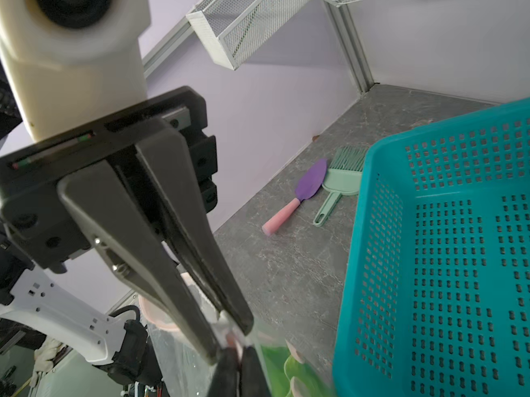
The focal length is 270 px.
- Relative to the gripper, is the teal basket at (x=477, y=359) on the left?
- No
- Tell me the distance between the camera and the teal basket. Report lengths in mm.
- 294 millimetres
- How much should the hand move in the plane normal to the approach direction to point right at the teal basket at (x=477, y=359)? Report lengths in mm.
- 261 millimetres to the right, then 179 millimetres down
